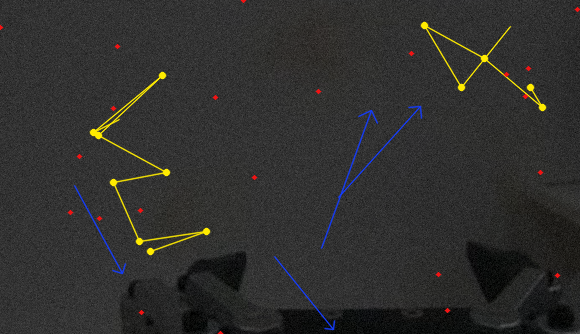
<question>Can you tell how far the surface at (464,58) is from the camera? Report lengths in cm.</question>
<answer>around 58.4 cm</answer>
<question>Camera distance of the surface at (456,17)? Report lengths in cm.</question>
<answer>around 57.5 cm</answer>
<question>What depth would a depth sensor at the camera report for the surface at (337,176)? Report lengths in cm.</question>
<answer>around 59.9 cm</answer>
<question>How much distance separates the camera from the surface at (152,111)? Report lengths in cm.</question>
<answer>around 57.2 cm</answer>
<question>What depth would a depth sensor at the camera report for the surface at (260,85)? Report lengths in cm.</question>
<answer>around 57.4 cm</answer>
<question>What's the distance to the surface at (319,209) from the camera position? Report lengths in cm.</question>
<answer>around 60.5 cm</answer>
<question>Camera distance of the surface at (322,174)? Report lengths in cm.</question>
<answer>around 59.7 cm</answer>
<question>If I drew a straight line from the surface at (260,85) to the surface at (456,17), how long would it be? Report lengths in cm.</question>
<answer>around 22.1 cm</answer>
